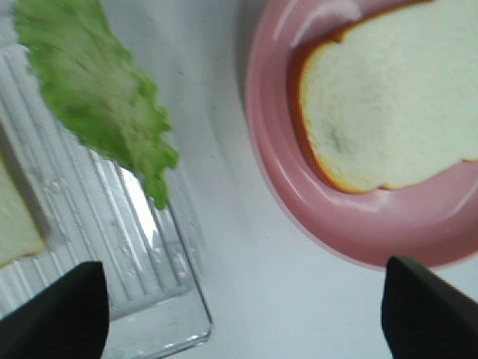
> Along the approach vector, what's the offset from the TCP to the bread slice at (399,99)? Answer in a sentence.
Along the gripper's pointing direction, the bread slice at (399,99) lies ahead of the fingertips by 15.8 centimetres.
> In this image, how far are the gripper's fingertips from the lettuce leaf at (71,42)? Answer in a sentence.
The distance from the fingertips to the lettuce leaf at (71,42) is 15.2 centimetres.
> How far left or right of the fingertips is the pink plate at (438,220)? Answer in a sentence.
Relative to the jaws, the side-to-side position of the pink plate at (438,220) is 13.5 centimetres to the right.
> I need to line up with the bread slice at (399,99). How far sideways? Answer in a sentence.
For the fingers to line up with the bread slice at (399,99), the hand should shift 9.3 centimetres to the right.
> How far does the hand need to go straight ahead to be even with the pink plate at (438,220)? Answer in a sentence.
Ignoring sideways offset, the pink plate at (438,220) is ahead of the fingertips along the gripper's axis by 16.9 centimetres.
